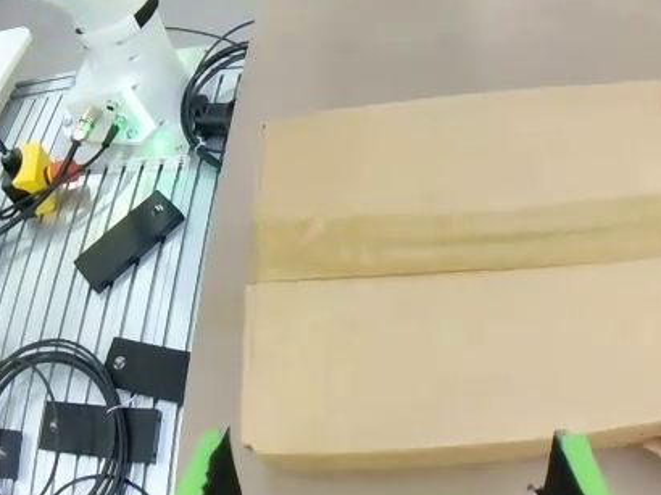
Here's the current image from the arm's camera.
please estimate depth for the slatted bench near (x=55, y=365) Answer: 64.3 centimeters.
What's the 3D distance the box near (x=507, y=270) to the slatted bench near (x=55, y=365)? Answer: 54.8 centimeters.
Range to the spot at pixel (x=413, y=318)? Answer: 36.1 centimeters.
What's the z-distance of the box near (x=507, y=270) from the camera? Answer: 36.7 centimeters.
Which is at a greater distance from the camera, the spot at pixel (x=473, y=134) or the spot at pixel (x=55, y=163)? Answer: The spot at pixel (x=55, y=163).
